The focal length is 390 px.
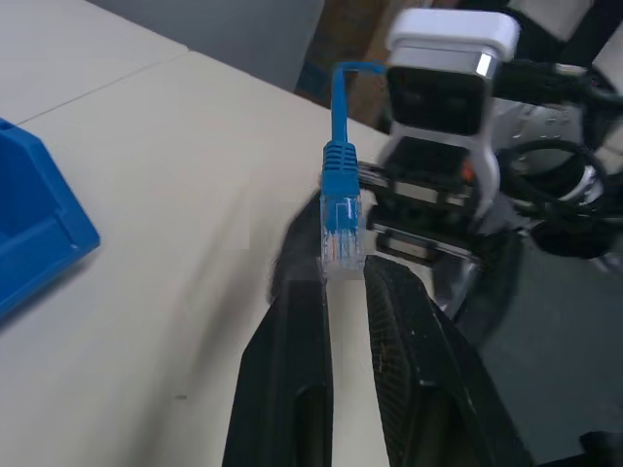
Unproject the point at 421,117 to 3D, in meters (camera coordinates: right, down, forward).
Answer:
(0.046, -0.050, 0.161)

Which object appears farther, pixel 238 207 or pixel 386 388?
pixel 238 207

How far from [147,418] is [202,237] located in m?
0.138

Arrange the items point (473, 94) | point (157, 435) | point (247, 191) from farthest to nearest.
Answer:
1. point (247, 191)
2. point (157, 435)
3. point (473, 94)

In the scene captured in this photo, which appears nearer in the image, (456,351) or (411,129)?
(456,351)

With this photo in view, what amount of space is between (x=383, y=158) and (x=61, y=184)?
0.577ft

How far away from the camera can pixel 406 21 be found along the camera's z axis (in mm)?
142

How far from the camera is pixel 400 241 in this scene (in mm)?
193

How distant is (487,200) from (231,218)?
210mm

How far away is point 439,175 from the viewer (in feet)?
0.557

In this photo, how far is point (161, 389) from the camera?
0.205 m

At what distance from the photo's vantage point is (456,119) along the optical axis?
15.5cm

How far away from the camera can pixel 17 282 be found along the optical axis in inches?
7.43

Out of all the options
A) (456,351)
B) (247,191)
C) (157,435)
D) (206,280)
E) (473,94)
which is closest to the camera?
(456,351)

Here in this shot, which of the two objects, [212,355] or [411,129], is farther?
[212,355]

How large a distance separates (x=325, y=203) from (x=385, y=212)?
8.8cm

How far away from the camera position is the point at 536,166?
0.214m

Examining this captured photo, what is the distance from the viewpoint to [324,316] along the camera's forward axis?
7.0cm

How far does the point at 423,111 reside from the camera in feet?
0.517

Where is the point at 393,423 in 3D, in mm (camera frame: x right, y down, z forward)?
(14, 33, 67)

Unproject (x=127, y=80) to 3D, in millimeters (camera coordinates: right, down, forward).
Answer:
(-210, -176, 432)

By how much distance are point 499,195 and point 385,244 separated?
0.213 feet

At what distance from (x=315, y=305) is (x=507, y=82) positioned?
145mm
